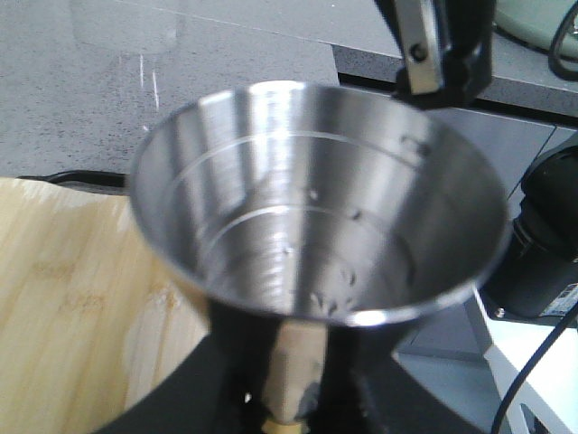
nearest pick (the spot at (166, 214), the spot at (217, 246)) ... spot at (166, 214)
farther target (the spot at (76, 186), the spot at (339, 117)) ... spot at (76, 186)
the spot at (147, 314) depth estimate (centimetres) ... 23.0
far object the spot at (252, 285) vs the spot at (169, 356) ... spot at (169, 356)
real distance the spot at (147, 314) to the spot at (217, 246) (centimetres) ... 14.3
